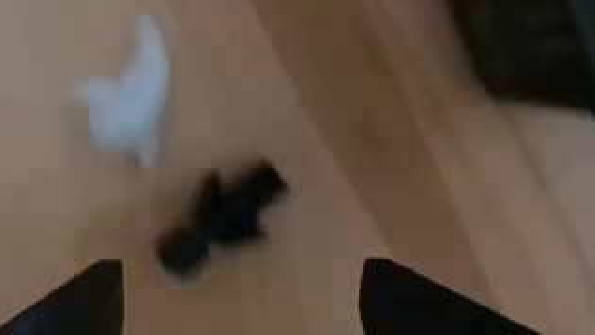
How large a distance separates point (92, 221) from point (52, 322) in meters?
0.067

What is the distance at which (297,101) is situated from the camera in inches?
6.11

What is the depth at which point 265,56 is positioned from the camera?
6.05 inches

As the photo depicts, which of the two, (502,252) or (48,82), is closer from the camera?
(48,82)

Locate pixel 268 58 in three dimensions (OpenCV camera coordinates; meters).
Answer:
(-0.008, -0.027, 0.154)

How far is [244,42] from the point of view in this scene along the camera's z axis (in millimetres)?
152

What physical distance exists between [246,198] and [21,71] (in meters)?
0.060

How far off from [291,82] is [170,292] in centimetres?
5.9

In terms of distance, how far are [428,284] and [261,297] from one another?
60mm

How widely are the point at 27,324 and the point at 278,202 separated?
0.085 metres

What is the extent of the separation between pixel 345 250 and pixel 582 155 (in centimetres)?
6.9

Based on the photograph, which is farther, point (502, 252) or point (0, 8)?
point (502, 252)

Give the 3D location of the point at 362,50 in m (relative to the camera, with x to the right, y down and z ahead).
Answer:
(0.015, -0.029, 0.161)

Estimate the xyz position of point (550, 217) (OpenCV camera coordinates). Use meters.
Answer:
(0.064, 0.013, 0.173)

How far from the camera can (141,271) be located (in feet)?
0.465

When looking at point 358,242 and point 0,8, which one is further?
point 358,242

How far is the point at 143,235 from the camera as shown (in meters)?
0.142

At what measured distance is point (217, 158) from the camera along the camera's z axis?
0.149 m

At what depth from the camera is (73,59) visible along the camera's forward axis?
5.51 inches

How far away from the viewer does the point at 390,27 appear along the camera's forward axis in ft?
0.537

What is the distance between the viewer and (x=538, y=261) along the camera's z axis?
0.171 m
